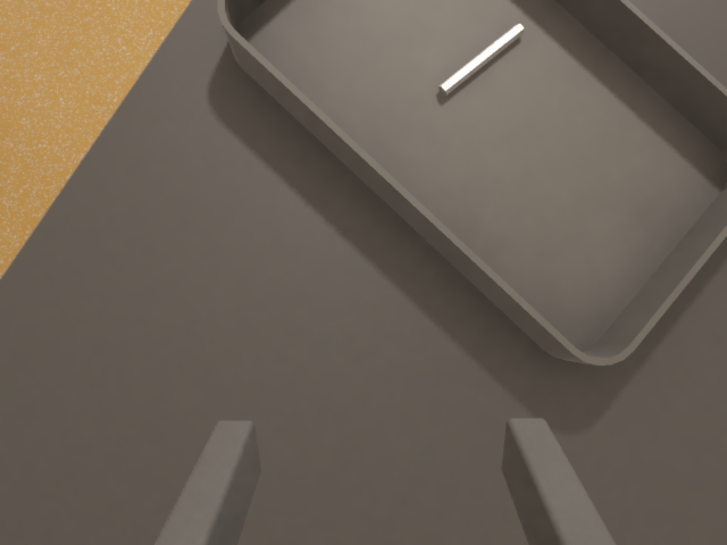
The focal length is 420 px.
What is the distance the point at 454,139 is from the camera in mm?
261

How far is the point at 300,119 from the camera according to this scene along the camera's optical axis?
0.831 ft

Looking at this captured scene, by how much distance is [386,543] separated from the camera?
23.5cm

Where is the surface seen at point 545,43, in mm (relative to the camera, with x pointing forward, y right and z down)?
(273, 117, -147)

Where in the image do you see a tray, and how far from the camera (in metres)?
(517, 147), 0.263 metres

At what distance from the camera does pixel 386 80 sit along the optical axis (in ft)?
0.86

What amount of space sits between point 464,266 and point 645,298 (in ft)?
0.36

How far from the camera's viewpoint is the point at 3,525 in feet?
0.73

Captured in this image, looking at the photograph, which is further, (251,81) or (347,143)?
(251,81)

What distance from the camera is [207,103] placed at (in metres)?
0.26

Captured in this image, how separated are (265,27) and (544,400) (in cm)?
28.0

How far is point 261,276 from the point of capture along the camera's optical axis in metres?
0.25

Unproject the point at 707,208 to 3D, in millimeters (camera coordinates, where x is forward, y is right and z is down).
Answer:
(268, 217, -40)

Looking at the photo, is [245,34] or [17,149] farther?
[17,149]

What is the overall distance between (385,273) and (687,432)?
20.4 cm

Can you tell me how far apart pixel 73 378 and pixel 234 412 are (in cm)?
9.0

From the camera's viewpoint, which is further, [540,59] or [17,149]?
[17,149]

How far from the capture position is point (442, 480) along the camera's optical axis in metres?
0.24
